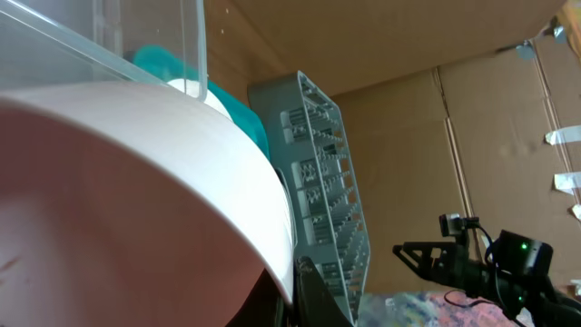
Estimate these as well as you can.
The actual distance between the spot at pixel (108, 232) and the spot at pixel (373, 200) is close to 109.1 centimeters.
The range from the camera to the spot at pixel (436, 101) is 110.8 centimeters.
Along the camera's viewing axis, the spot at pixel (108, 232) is 12.0 centimeters out.
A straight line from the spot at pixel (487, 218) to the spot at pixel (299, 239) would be 81.5 centimeters long.
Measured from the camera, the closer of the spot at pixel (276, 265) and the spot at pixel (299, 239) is the spot at pixel (276, 265).
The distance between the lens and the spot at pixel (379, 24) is 73.6 centimeters.
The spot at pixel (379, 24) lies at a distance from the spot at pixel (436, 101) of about 50.6 centimeters.
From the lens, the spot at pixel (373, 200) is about 113.3 centimeters away.
